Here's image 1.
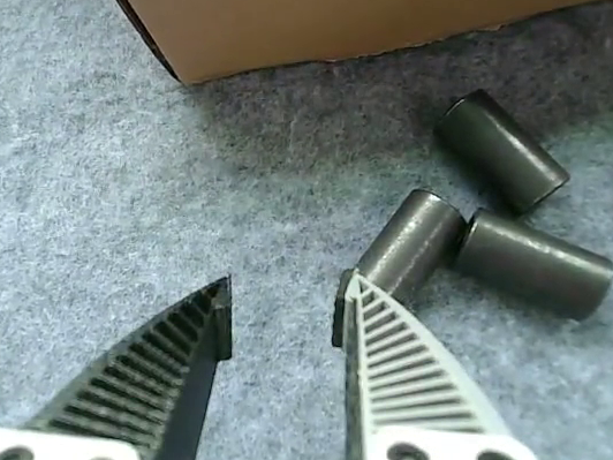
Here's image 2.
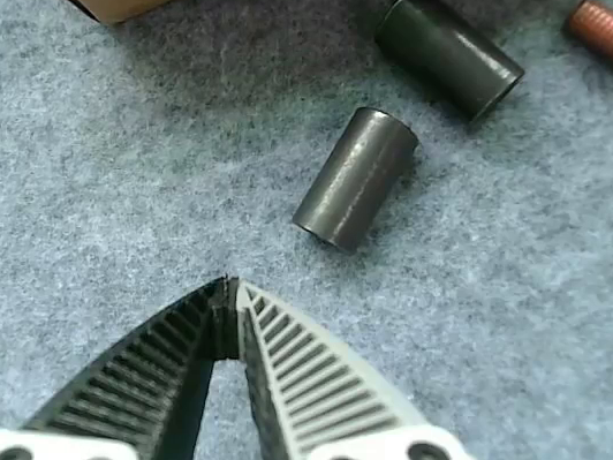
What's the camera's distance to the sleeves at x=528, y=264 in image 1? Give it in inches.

4.9 inches

